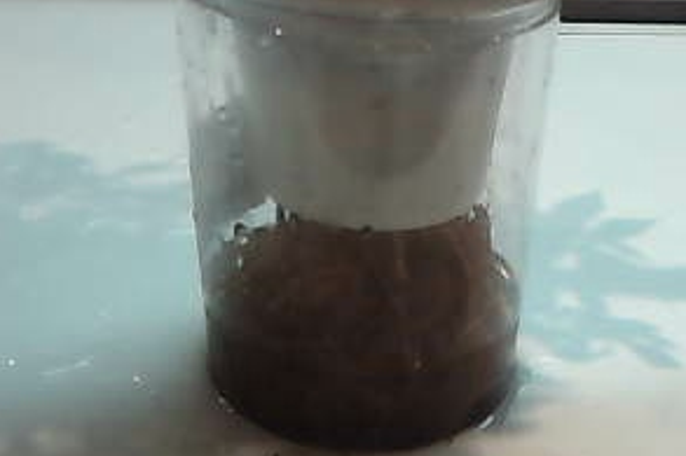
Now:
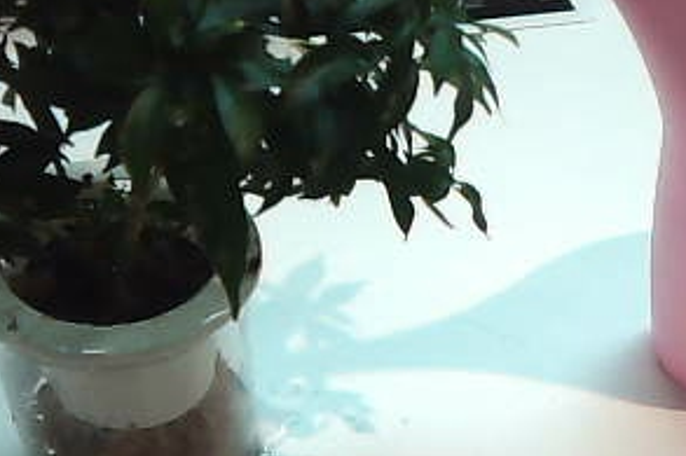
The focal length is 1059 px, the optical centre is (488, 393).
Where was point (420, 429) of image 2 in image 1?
out of view
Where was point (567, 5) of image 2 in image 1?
out of view
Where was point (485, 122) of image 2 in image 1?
out of view
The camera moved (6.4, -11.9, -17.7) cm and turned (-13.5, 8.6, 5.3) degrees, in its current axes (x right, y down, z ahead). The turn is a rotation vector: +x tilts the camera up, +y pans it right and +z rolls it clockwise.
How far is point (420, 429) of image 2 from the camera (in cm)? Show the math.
Same point in image 1: out of view, so can't triangulate
Depth by eye ≈ 54.3 cm
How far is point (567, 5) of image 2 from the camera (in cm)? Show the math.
Same point in image 1: out of view, so can't triangulate
Depth by eye ≈ 82.6 cm
